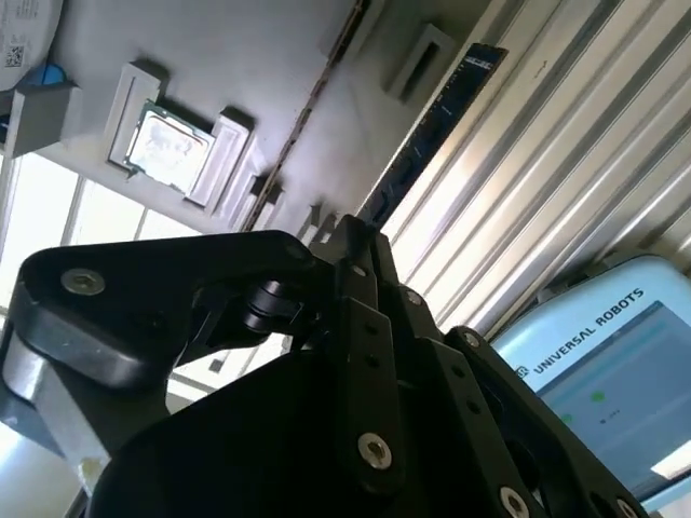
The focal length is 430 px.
Input: Okay, point (262, 134) versus point (353, 269): which one's closer to the camera?
Output: Looks like point (353, 269).
Input: Which is closer to where the photo was taken from, point (400, 60) or point (177, 432)?
Output: It's point (177, 432).
Input: Which is nearer in depth, point (198, 152) or point (274, 379)?
Output: Pretty sure it's point (274, 379).
Input: I want to know how far point (400, 60) is from point (177, 432). Use centimeters.
Output: Close to 19.9 cm.
